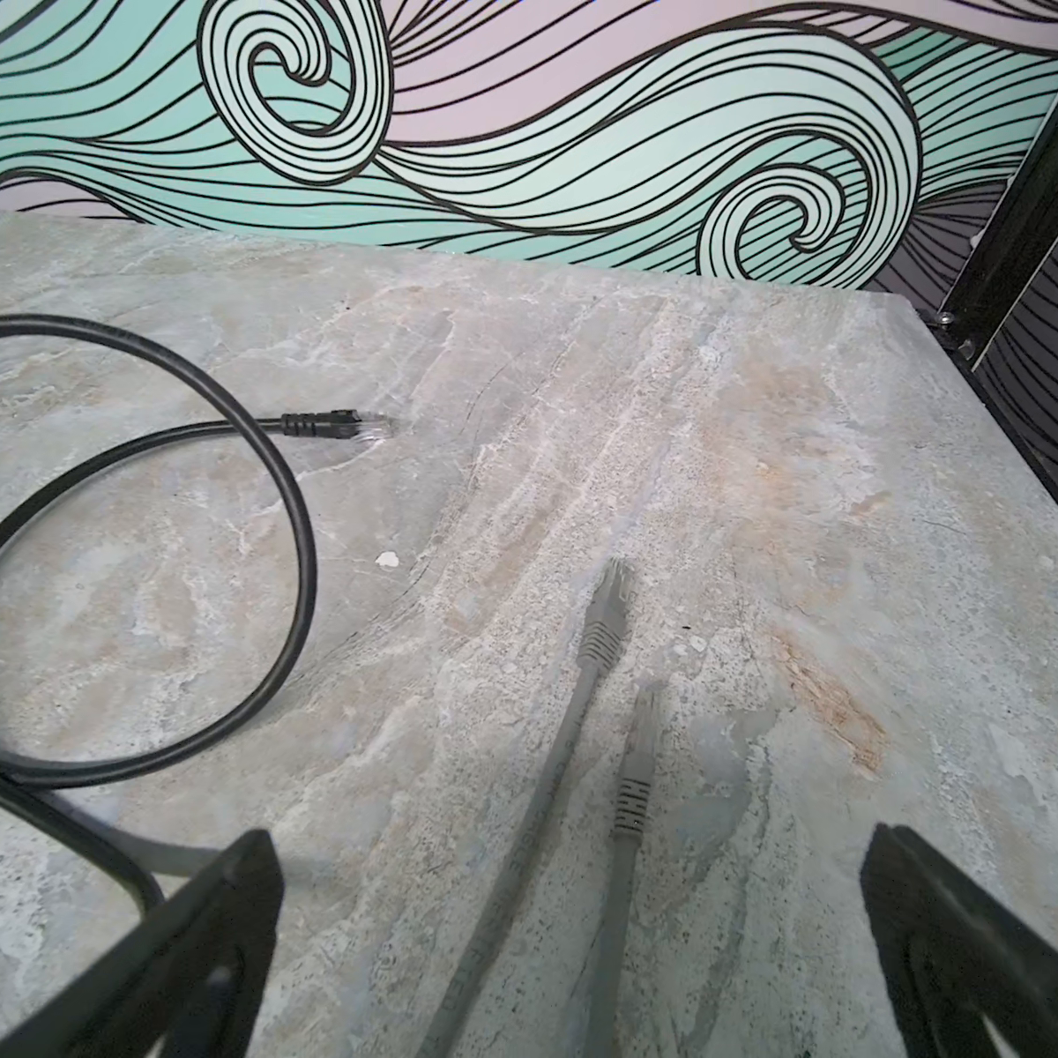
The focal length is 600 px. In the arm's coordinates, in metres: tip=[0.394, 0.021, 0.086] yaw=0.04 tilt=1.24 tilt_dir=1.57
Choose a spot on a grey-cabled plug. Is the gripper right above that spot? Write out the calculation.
Grey-cabled plug: at (609, 607)
Going straight down, the gripper lands at: (530, 966)
Error right in the image ≈ 0.027 m
Error up in the image ≈ 0.108 m
Image right, in the arm's axes = (cos(yaw), sin(yaw)) = (cos(0.04), sin(0.04)) = (0.999, 0.040)
Image up, in the arm's axes = (-sin(yaw), cos(yaw)) = (-0.040, 0.999)
Move = error right * image right + error up * image up = 0.027 * (0.999, 0.040) + 0.108 * (-0.040, 0.999) = (0.023, 0.109) m
Goal = tip + move = (0.394, 0.021) + (0.023, 0.109) = (0.417, 0.130) m
Length of the move = sqrt(0.023^2 + 0.109^2) = 0.111 m
Lined up (within 0.02 m)? 0.111 >= 0.02, so no
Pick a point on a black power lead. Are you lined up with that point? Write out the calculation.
Black power lead: at (15, 784)
Going straight down, the gripper lands at: (530, 966)
Error right in the image ≈ -0.148 m
Error up in the image ≈ 0.040 m
Image right, in the arm's axes = (cos(yaw), sin(yaw)) = (cos(0.04), sin(0.04)) = (0.999, 0.040)
Image up, in the arm's axes = (-sin(yaw), cos(yaw)) = (-0.040, 0.999)
Move = error right * image right + error up * image up = -0.148 * (0.999, 0.040) + 0.040 * (-0.040, 0.999) = (-0.149, 0.034) m
Goal = tip + move = (0.394, 0.021) + (-0.149, 0.034) = (0.245, 0.055) m
Length of the move = sqrt((-0.149)^2 + 0.034^2) = 0.153 m
Lined up (within 0.02 m)? 0.153 >= 0.02, so no
